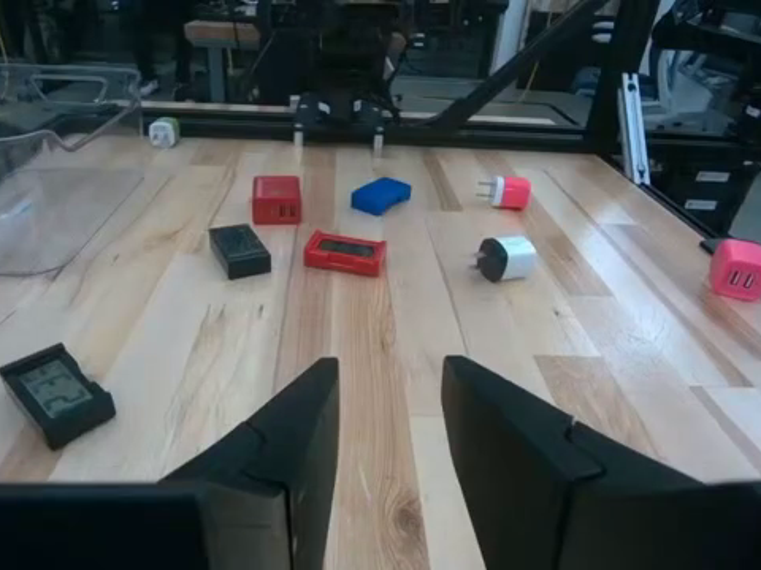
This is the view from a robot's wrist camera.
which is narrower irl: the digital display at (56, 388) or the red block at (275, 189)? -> the digital display
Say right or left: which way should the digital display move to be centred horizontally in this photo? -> right
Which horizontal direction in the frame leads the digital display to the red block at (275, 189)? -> right
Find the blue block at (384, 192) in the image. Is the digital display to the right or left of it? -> left
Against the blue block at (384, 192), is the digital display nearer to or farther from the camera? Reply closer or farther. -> closer
